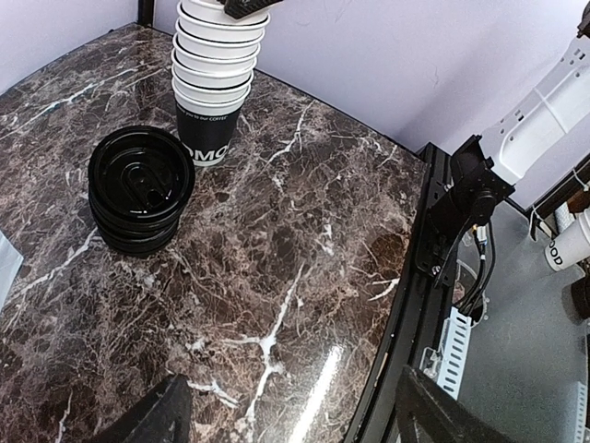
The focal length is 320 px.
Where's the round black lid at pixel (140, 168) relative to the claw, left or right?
left
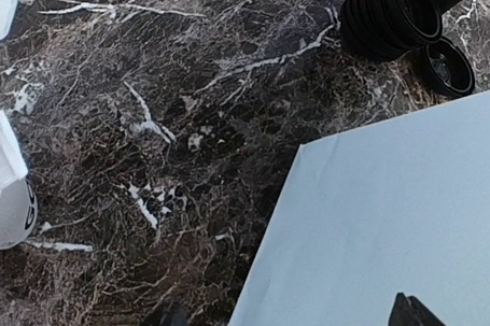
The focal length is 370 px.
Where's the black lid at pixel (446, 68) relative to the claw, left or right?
right
